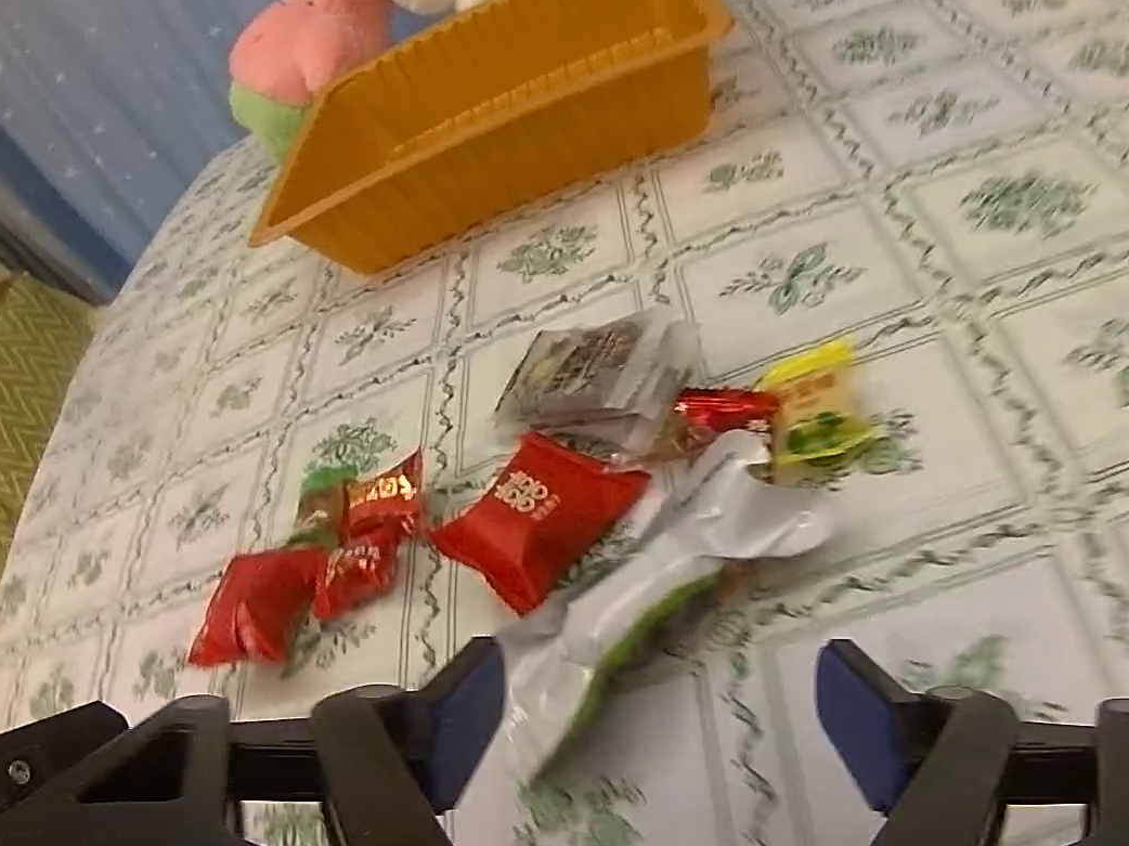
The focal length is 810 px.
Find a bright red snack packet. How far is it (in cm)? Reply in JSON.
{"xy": [549, 500], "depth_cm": 24.7}
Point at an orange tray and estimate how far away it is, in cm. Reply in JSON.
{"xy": [627, 8], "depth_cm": 48.2}
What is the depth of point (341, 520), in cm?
29.7
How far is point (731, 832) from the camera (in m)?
0.186
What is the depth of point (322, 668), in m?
0.269
